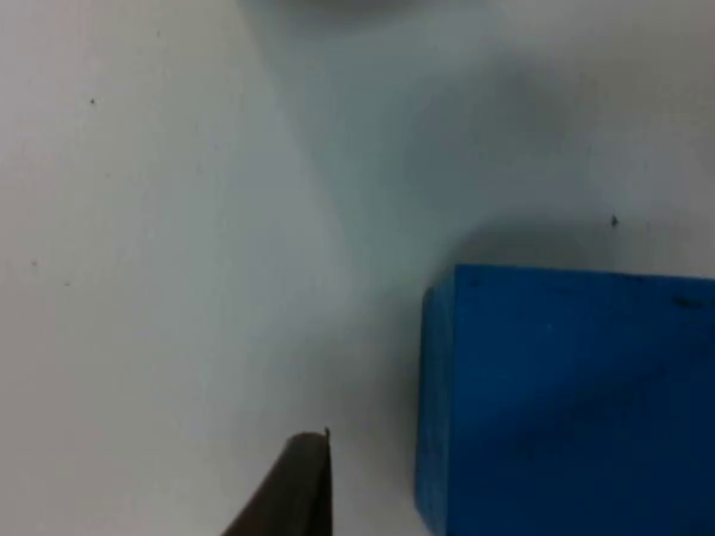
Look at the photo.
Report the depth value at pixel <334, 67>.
Somewhere near 0.182 meters.

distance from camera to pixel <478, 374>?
0.119 meters.

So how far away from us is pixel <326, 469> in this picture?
0.107 meters from the camera.

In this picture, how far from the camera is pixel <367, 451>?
It's about 0.167 meters away.

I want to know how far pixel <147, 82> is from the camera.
Somewhere near 0.180 meters.

